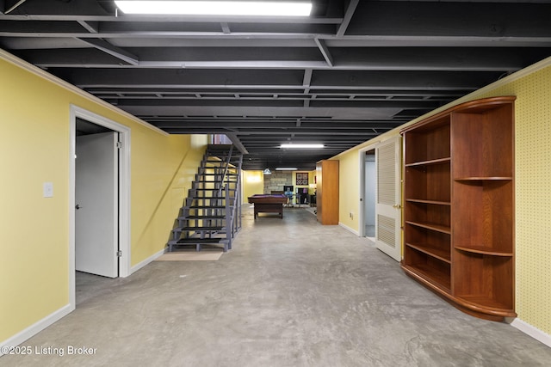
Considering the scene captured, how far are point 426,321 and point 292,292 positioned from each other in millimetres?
1372

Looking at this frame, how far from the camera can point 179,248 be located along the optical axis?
5035mm

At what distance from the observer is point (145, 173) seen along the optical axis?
3988mm

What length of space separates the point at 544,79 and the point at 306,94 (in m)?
2.01

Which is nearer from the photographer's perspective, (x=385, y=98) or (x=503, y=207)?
(x=503, y=207)

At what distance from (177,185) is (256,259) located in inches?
93.6

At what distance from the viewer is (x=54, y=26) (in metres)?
1.69

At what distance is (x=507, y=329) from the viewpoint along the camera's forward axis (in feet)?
7.16

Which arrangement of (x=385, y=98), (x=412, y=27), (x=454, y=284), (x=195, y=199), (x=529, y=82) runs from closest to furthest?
(x=412, y=27) < (x=529, y=82) < (x=454, y=284) < (x=385, y=98) < (x=195, y=199)

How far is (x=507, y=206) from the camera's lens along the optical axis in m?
2.35

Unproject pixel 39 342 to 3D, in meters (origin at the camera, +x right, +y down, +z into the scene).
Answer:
(-1.92, 1.29, 2.00)

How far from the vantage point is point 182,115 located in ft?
11.5

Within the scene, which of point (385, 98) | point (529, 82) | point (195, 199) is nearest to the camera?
point (529, 82)

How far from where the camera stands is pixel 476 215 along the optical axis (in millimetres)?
2535

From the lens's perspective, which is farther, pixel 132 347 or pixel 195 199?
pixel 195 199

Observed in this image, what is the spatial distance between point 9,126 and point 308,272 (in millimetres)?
3547

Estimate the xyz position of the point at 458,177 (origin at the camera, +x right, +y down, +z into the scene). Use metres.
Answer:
(1.87, -0.06, 2.51)

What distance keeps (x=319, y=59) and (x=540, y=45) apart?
167 centimetres

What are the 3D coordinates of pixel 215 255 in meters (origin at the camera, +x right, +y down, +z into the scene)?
(-1.11, 1.34, 4.54)

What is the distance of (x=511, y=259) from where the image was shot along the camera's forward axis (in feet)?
7.52

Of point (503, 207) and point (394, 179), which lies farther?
point (394, 179)

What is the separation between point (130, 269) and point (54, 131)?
2.15 m

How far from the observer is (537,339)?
204 cm
